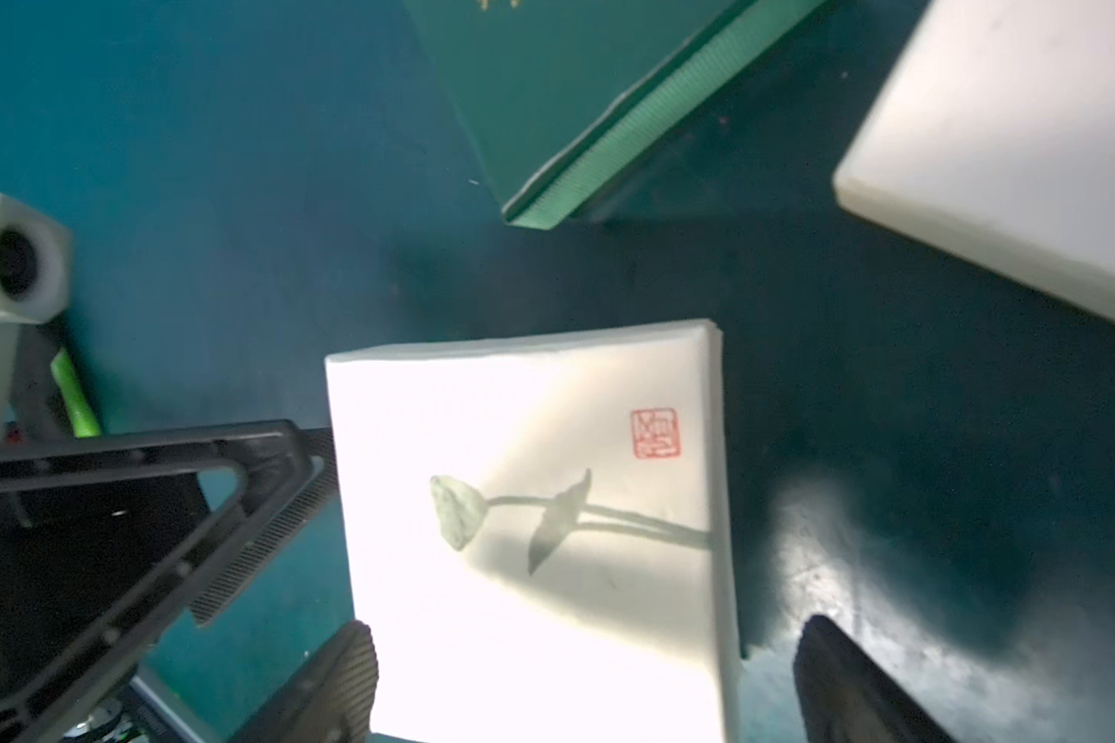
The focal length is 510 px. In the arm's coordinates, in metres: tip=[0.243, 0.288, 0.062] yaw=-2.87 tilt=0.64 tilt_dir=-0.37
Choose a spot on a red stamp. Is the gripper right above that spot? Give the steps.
Red stamp: pixel (657, 428)
Where the gripper would land: (583, 655)
Error right in the image: about 0.012 m
Error up in the image: about 0.042 m
Image right, in the arm's axes = (cos(yaw), sin(yaw)) = (cos(-2.87), sin(-2.87)) = (-0.963, -0.268)
Image up, in the arm's axes = (-sin(yaw), cos(yaw)) = (0.268, -0.963)
Move = error right * image right + error up * image up = 0.012 * (-0.963, -0.268) + 0.042 * (0.268, -0.963) = (0.000, -0.044) m
Goal = tip + move = (0.243, 0.288) + (0.000, -0.044) = (0.243, 0.244) m
Length of the move = sqrt(0.000^2 + (-0.044)^2) = 0.044 m
Lined up (within 0.02 m)? 0.044 >= 0.02, so no
